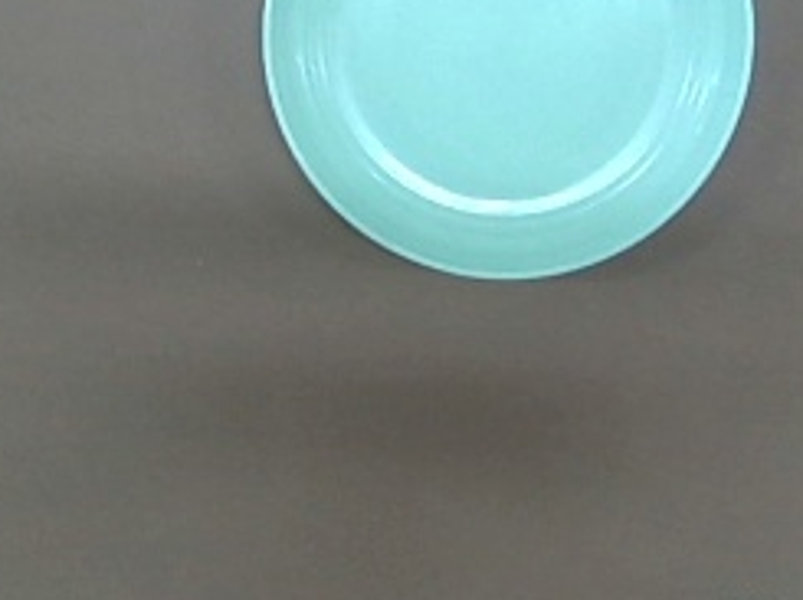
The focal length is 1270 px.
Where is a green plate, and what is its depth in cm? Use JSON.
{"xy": [506, 11], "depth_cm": 52.9}
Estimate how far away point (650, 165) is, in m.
0.530
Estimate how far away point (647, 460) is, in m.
0.560
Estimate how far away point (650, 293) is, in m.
0.550
